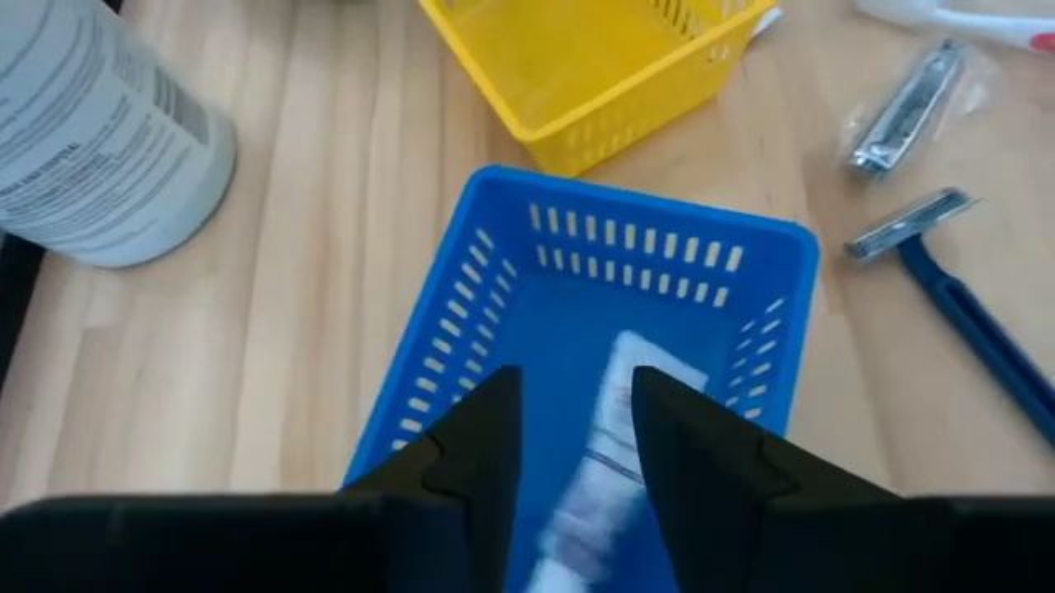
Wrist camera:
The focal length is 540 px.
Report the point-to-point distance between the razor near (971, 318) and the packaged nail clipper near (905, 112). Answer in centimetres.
8.9 centimeters.

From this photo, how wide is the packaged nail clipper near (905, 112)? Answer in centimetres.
3.1 centimeters.

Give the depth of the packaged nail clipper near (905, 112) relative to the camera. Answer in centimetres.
21.9 centimeters.

